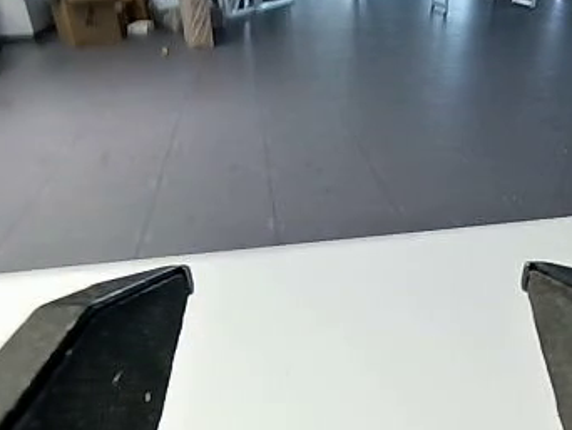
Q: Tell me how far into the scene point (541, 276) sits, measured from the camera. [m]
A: Point (541, 276) sits about 0.08 meters away.
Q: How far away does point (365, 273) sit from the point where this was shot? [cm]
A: About 38 centimeters.
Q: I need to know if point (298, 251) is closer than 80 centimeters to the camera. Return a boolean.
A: true
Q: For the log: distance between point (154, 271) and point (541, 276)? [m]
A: They're about 0.07 meters apart.
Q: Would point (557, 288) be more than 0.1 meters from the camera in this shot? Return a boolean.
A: false
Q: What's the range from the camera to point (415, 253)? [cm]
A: 40 centimeters or so.
